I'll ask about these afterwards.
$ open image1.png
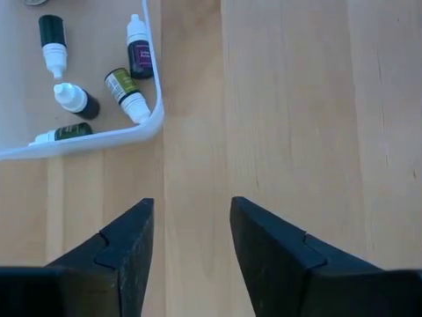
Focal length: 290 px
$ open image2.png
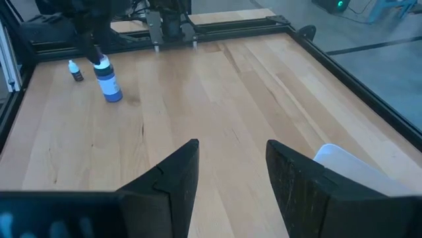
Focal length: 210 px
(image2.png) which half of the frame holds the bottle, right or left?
left
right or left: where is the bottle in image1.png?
left
